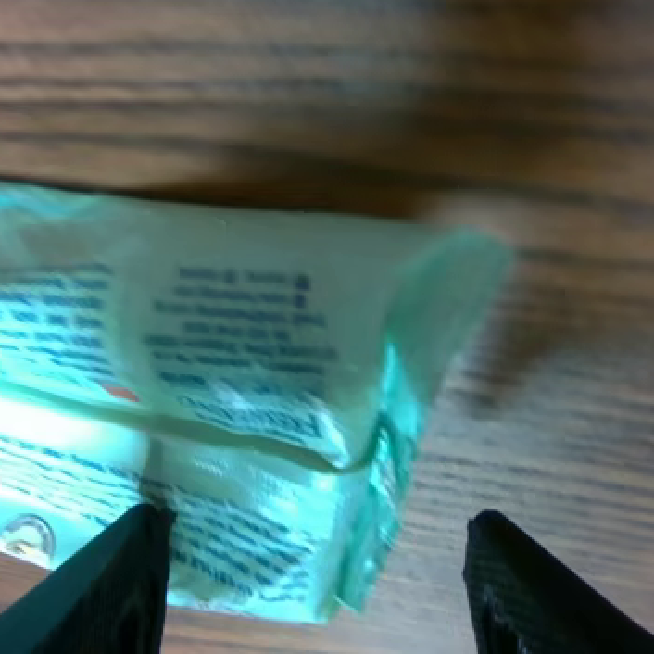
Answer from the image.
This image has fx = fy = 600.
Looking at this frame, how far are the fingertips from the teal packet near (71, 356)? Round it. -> around 2 inches
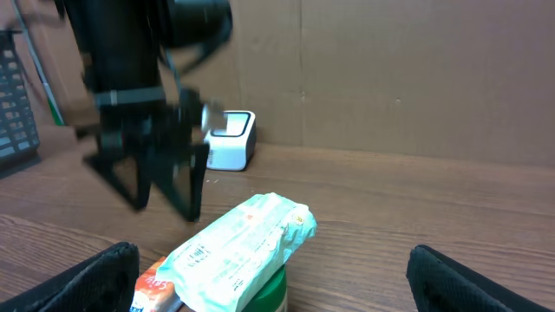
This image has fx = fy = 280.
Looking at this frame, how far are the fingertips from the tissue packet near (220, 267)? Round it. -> around 4 inches
